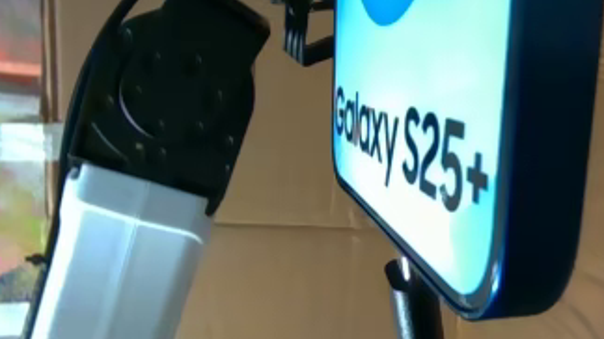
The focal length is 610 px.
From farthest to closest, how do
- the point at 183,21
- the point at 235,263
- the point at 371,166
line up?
1. the point at 235,263
2. the point at 183,21
3. the point at 371,166

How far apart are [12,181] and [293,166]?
1.259 feet

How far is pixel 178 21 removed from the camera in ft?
0.751

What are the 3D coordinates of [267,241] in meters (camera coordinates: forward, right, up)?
(0.930, -0.048, -0.109)

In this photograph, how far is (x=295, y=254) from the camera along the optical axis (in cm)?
93.6

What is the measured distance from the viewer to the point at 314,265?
3.086 ft

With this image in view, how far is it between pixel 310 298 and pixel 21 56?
1.704ft

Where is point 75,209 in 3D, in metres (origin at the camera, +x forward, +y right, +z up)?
(0.243, -0.082, -0.015)

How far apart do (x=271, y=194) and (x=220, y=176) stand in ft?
2.204

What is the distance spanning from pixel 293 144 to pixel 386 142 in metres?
0.816

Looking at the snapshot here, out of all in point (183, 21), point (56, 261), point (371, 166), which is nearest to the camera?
point (371, 166)

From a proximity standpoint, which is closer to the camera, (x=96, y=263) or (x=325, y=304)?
(x=96, y=263)

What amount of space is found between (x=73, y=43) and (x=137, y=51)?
684mm

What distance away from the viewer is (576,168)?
0.052m

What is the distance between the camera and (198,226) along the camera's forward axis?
9.85 inches

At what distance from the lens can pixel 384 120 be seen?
0.087 metres

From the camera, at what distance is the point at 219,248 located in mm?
929

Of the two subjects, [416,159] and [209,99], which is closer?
[416,159]

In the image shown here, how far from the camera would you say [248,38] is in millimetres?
234

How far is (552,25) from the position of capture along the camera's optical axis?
1.96 inches

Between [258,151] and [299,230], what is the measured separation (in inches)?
5.22

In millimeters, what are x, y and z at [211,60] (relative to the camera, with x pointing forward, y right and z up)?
(233, -32, 40)

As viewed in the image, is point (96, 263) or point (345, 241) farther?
point (345, 241)
